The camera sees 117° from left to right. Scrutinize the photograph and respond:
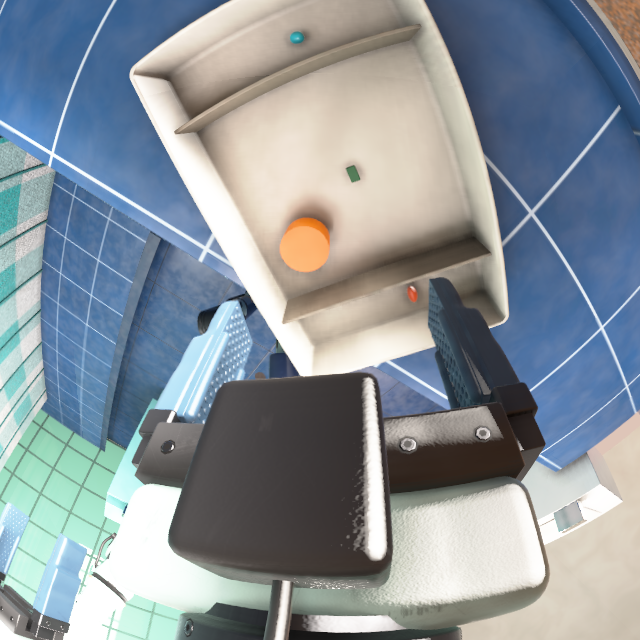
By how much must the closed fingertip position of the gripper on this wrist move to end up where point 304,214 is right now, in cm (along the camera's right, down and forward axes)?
(-1.9, -7.7, 7.3)

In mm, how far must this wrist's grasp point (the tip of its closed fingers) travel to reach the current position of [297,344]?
117

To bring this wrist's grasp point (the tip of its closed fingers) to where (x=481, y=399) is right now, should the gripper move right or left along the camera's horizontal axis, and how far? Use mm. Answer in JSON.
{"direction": "right", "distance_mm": 41}

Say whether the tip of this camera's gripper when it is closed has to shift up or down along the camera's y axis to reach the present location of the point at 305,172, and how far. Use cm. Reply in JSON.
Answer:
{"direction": "up", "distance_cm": 10.4}

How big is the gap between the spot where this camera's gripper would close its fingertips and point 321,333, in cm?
13.8

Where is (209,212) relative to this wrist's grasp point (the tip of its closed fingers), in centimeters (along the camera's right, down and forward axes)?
(-8.0, -6.7, 3.2)

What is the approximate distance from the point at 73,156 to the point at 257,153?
0.186 meters

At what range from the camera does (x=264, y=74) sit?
0.559 ft

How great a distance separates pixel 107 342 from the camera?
1272 mm

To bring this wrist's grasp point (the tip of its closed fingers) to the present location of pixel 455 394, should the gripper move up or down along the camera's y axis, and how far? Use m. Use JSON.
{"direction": "down", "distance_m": 0.032}

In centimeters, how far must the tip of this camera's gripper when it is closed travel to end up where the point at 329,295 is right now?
9.3

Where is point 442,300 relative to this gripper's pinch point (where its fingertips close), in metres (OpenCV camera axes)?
(0.044, -0.004, -0.032)

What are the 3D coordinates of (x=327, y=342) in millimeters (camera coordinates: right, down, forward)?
(7, 21, 297)

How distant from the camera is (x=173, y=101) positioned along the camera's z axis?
0.567 feet

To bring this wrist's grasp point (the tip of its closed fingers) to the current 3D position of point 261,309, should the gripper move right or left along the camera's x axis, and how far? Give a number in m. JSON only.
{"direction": "left", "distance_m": 0.050}

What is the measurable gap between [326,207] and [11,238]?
4.211 feet

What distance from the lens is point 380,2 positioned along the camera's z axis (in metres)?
0.133

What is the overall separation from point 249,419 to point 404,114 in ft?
0.724

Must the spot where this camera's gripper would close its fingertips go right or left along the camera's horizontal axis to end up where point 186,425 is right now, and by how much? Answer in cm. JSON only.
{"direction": "left", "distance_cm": 4.4}

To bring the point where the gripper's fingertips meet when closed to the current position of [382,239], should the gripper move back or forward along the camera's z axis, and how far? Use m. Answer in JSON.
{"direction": "forward", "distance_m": 0.081}
